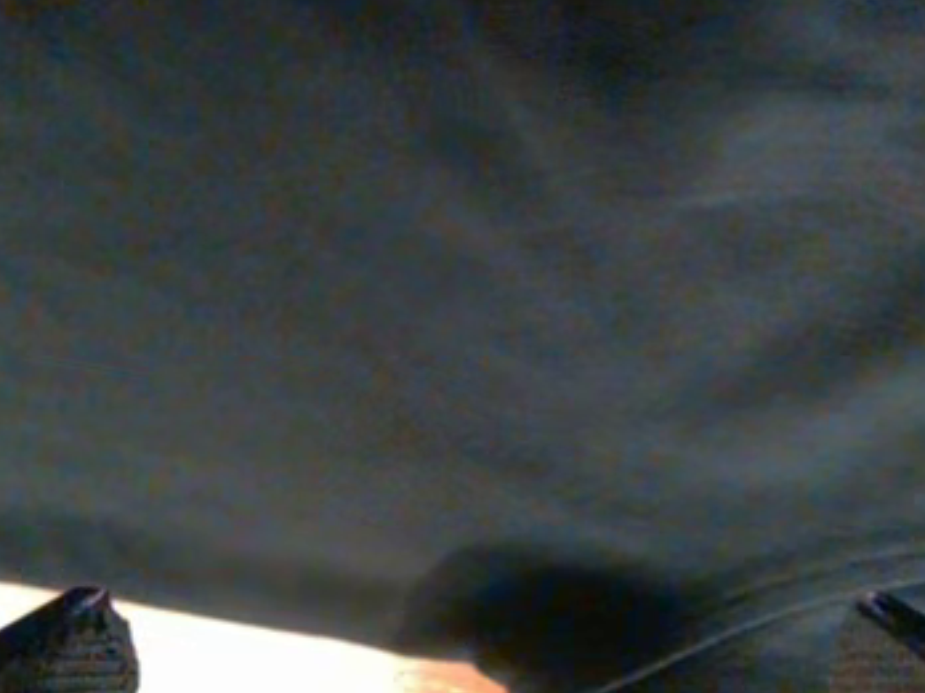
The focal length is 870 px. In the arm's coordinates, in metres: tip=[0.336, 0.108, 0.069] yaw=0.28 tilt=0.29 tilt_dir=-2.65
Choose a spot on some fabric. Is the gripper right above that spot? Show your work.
Fabric: pixel (532, 258)
Going straight down, the gripper lands at: (603, 315)
Gap right in the image ≈ -0.014 m
Gap up in the image ≈ 0.009 m
Image right, in the arm's axes = (cos(yaw), sin(yaw)) = (cos(0.28), sin(0.28)) = (0.961, 0.276)
Image up, in the arm's axes = (-sin(yaw), cos(yaw)) = (-0.276, 0.961)
Move = gap right · image right + gap up · image up = -0.014 · (0.961, 0.276) + 0.009 · (-0.276, 0.961) = (-0.016, 0.005) m
New position = tip + move = (0.336, 0.108) + (-0.016, 0.005) = (0.320, 0.113) m
Length of the move = √((-0.016)² + 0.005²) = 0.017 m
Lined up (within 0.02 m)? 0.017 < 0.02, so yes
